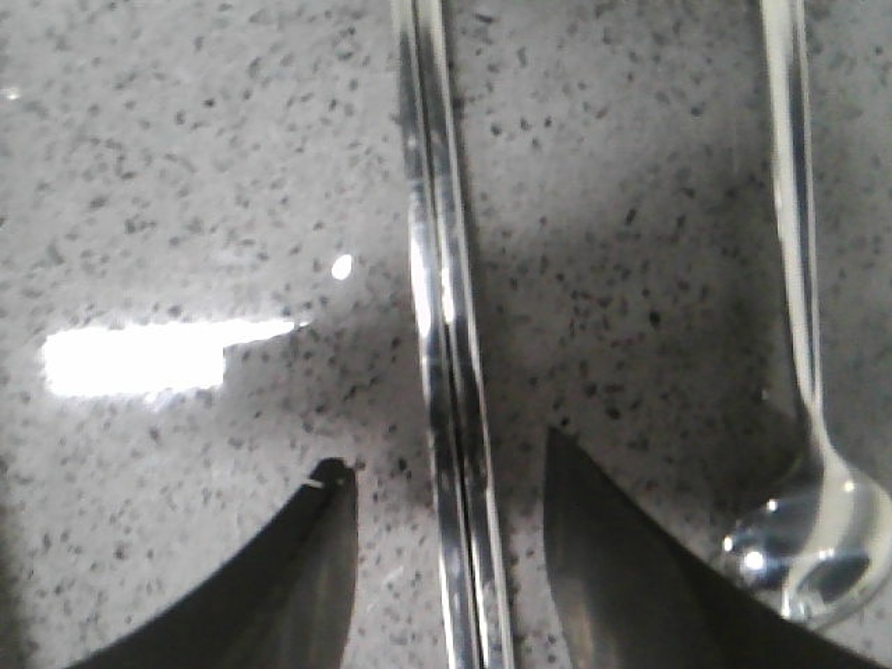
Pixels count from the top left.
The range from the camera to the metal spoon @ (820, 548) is 14.4 centimetres.
